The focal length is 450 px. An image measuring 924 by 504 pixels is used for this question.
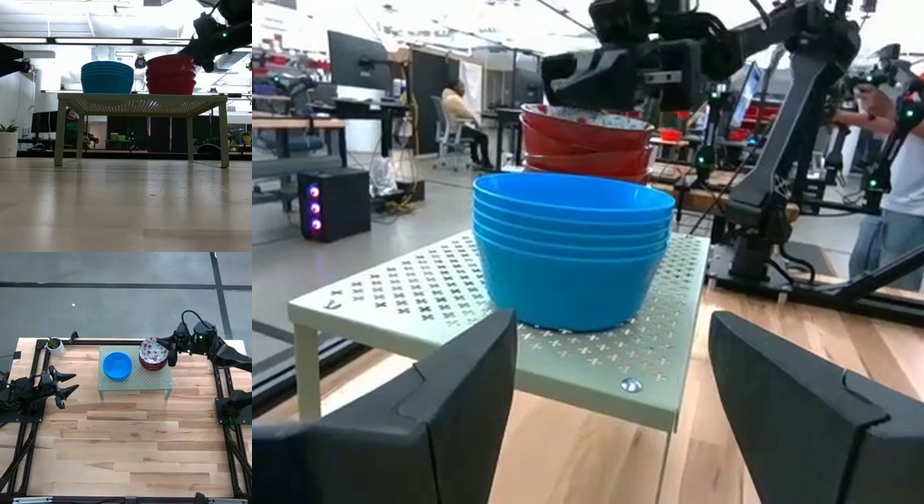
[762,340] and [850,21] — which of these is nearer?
[762,340]

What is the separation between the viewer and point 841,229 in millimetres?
4230

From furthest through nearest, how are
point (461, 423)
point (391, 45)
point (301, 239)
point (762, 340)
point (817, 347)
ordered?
point (391, 45) > point (301, 239) > point (817, 347) > point (762, 340) > point (461, 423)

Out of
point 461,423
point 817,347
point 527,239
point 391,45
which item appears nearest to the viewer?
point 461,423

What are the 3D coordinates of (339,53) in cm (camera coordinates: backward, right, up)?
(-412.1, -229.3, 182.6)

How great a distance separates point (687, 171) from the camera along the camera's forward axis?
2.310 metres

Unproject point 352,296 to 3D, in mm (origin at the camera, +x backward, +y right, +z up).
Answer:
(-267, -141, -26)

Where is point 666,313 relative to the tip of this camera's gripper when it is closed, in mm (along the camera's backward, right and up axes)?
(-189, 44, -20)

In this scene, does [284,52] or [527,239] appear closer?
[527,239]

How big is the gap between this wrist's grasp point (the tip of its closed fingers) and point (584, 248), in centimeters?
11.9

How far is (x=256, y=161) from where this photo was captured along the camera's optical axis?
3.307m

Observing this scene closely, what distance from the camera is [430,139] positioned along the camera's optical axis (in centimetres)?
528.7

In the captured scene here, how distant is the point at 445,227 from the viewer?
159.84 inches

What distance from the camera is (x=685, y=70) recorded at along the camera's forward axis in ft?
1.385

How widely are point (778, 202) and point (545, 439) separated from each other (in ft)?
1.696

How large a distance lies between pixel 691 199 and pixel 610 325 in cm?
184.1

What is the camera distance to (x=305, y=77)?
12.155ft

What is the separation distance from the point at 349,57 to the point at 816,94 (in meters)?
4.670

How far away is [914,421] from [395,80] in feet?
18.100

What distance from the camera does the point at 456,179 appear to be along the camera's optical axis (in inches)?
222.50

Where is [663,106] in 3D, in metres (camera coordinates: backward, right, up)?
(-0.449, 0.075, 0.144)

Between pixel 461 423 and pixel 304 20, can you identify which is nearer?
pixel 461 423

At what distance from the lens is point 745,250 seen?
75.4cm

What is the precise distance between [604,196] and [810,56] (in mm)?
530

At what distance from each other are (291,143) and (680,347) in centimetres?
443.1

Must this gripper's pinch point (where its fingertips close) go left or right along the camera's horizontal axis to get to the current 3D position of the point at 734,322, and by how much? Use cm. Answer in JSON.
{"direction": "right", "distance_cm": 2.4}

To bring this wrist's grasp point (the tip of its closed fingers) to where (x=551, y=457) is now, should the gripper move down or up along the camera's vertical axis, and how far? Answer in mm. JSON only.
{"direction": "down", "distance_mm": 143}
